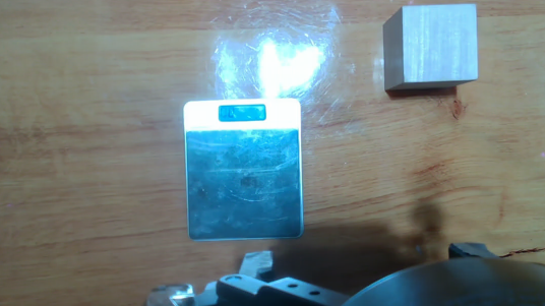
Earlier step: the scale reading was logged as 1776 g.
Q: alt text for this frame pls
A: A digital scale and a metallic-looking grey block on a wooden surface, seen from above with part of a gripper at the bottom edge.
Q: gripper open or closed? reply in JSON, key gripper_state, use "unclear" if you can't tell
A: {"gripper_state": "unclear"}
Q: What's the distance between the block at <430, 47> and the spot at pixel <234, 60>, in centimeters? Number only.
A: 17.1
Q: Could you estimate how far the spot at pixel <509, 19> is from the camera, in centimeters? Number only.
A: 41.8
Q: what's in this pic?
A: A wrist camera view looks down at a wood-grain surface with a flat scale, a grey cube-like block at the upper right, a bright glare spot and part of the gripper along the bottom.
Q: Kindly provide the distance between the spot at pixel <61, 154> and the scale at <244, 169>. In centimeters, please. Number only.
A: 17.0
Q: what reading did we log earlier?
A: The logged scale reading was 1776 g.
